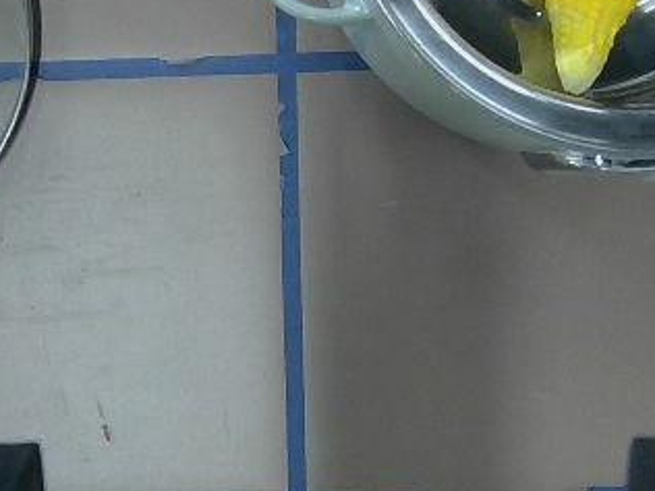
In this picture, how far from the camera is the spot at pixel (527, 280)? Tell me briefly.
I'd estimate 0.515 m.

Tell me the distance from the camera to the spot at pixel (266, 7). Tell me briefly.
0.481 m, roughly.

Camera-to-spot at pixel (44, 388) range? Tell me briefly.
The camera is 0.511 m from the spot at pixel (44, 388).

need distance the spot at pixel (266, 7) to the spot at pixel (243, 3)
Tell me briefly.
Close to 0.012 m.

